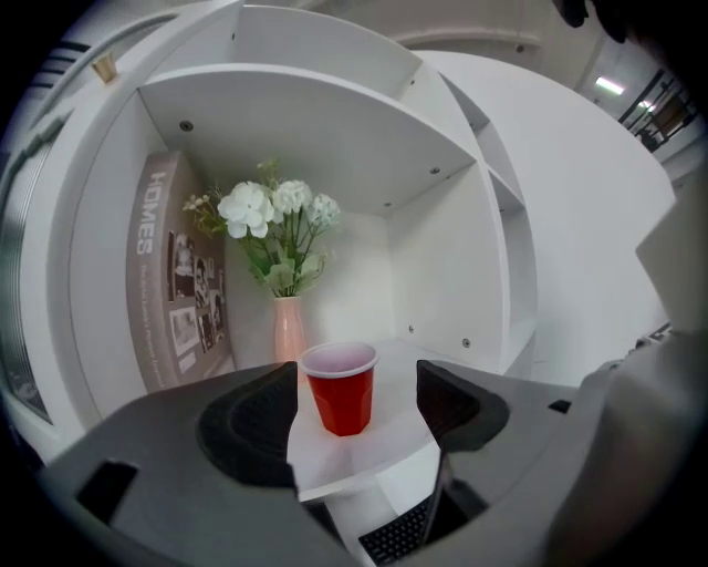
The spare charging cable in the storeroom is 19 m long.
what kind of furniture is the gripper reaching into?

a white shelving unit

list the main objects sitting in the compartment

book, vase with flowers, plastic cup

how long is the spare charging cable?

19 m

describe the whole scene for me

A dark gripper is reaching into a white shelf compartment, with a red cup between its jaws. Behind the cup is a pink vase of white flowers, and a large book titled HOMES stands on the left. Part of a black keyboard shows below, and a bright ceiling light is visible at the upper right.

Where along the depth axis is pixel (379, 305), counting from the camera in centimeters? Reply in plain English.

The depth is 37 centimetres.

